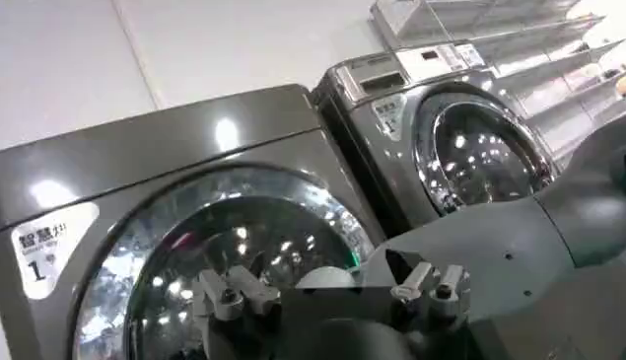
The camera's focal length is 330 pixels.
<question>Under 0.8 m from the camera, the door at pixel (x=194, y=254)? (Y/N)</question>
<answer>Y</answer>
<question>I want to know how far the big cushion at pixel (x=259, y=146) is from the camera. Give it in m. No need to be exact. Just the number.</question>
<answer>no big cushion in view</answer>
